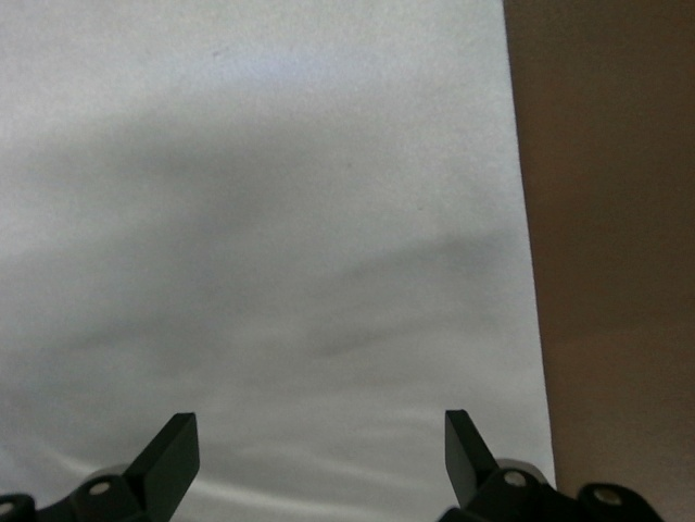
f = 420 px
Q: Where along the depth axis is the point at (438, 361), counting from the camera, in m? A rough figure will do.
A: Somewhere near 0.20 meters.
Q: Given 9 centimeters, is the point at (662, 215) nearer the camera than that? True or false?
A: False.
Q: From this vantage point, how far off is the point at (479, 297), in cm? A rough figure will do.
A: It's about 19 centimeters away.
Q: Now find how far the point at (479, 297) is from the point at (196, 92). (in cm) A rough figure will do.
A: That's roughly 14 centimeters.
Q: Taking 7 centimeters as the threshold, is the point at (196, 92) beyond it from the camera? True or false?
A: True.
